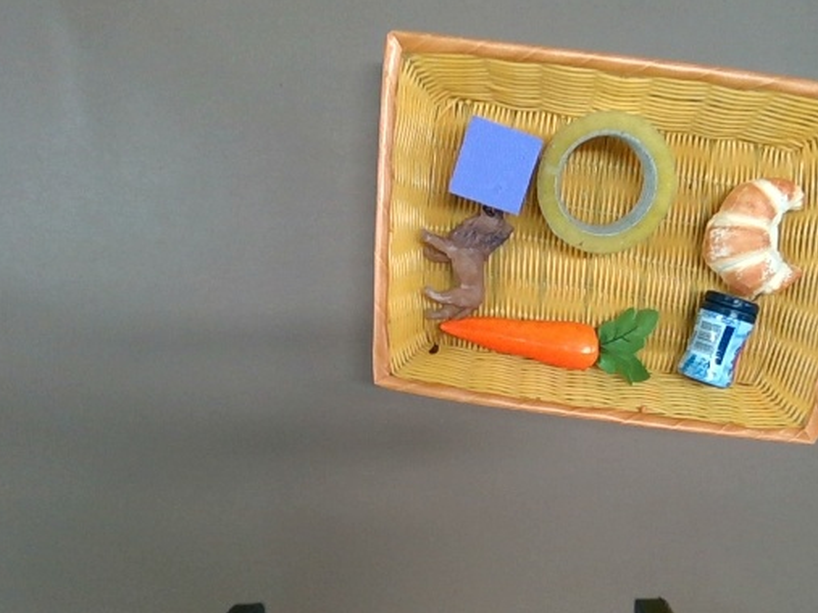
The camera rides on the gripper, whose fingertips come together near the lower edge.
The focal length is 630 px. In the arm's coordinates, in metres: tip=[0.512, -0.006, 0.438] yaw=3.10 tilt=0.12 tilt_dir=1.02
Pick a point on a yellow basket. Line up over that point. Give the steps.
Yellow basket: at (384, 218)
Going straight down, the gripper lands at: (505, 347)
Offset right in the picture ≈ -0.095 m
Offset up in the picture ≈ 0.112 m
Picture right, in the arm's axes = (cos(yaw), sin(yaw)) = (cos(3.10), sin(3.10)) = (-0.999, 0.042)
Picture up, in the arm's axes = (-sin(yaw), cos(yaw)) = (-0.042, -0.999)
Move = offset right × picture right + offset up × picture up = -0.095 × (-0.999, 0.042) + 0.112 × (-0.042, -0.999) = (0.090, -0.116) m
New position = tip + move = (0.512, -0.006) + (0.090, -0.116) = (0.602, -0.122) m
Length of the move = √(0.090² + (-0.116)²) = 0.147 m
Already lined up (within 0.02 m)? 0.147 ≥ 0.02, so no
